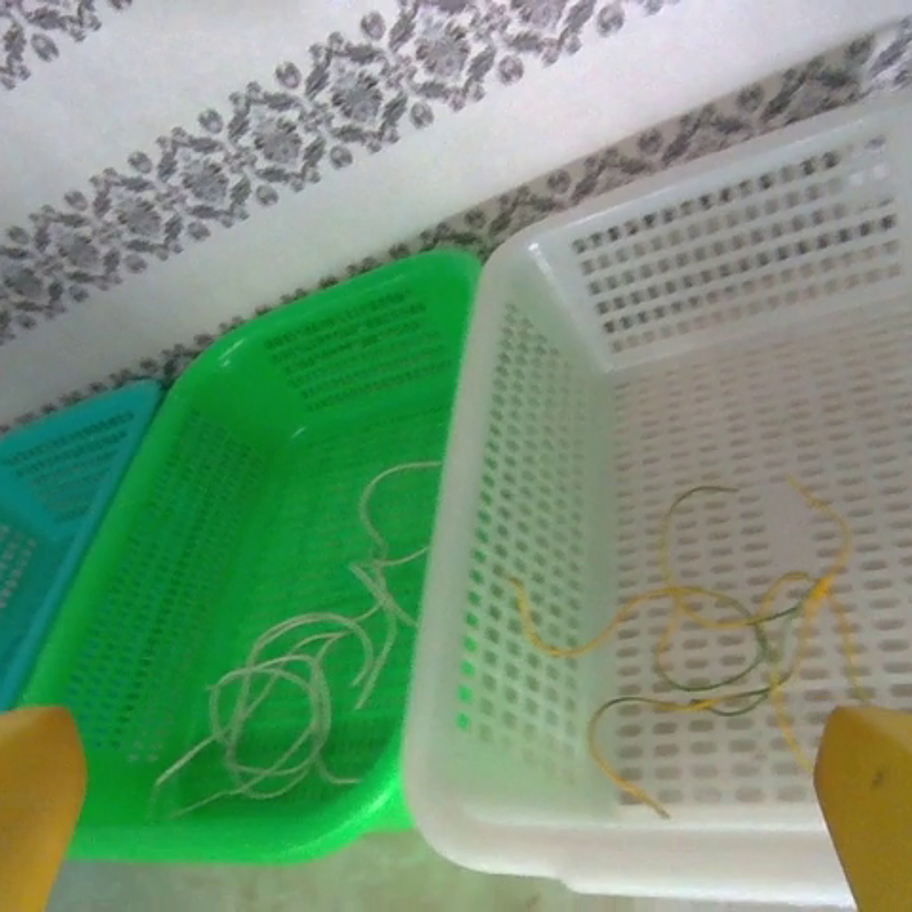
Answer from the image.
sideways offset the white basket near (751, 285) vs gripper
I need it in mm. Right 176mm
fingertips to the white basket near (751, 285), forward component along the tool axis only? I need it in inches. 14in
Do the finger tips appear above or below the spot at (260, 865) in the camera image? Above
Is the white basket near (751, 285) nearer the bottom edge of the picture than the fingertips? No
